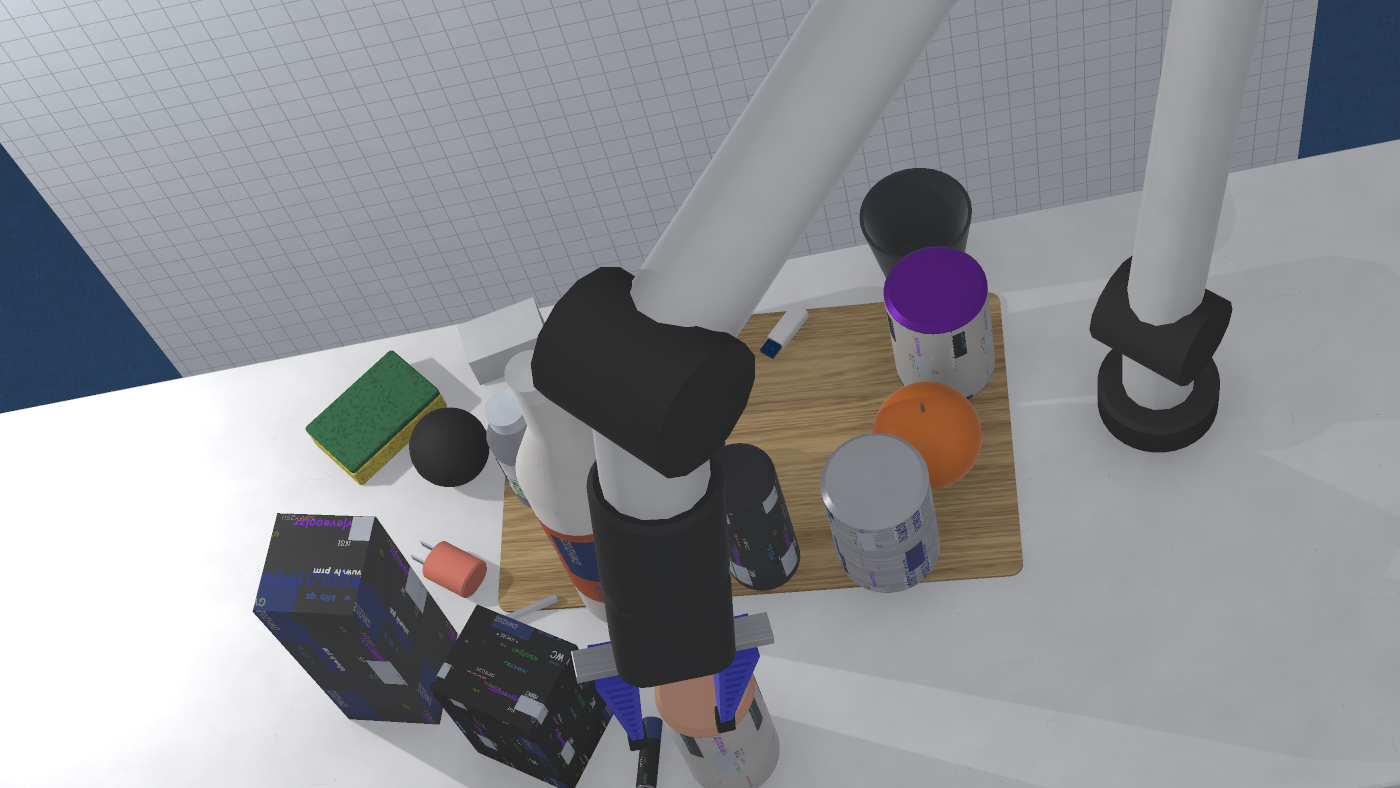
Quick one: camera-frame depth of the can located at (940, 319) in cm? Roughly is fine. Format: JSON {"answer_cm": 142}
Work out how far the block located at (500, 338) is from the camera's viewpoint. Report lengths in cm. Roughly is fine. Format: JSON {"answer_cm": 157}
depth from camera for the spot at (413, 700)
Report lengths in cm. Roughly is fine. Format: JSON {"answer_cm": 141}
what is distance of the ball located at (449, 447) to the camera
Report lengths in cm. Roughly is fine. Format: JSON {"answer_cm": 150}
